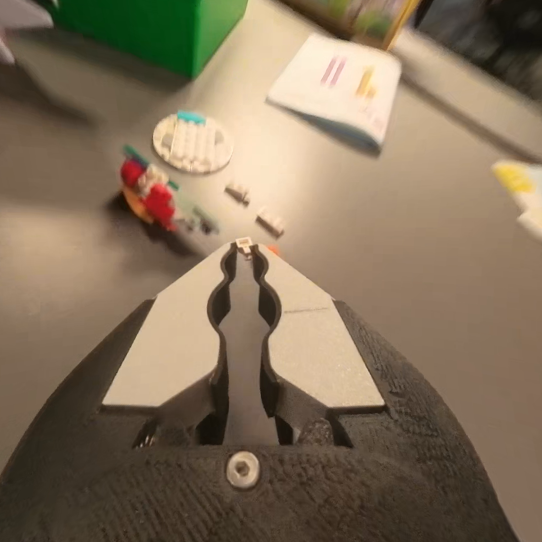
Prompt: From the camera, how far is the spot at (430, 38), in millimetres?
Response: 2836 millimetres.

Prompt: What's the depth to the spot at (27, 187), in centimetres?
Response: 16.8 centimetres.

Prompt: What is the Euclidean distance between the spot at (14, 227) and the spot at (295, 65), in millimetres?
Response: 328 millimetres.

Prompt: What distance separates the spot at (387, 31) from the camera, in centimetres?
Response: 39.9 centimetres.

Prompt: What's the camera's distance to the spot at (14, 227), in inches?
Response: 6.1 inches.

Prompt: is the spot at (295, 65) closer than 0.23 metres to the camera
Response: No.

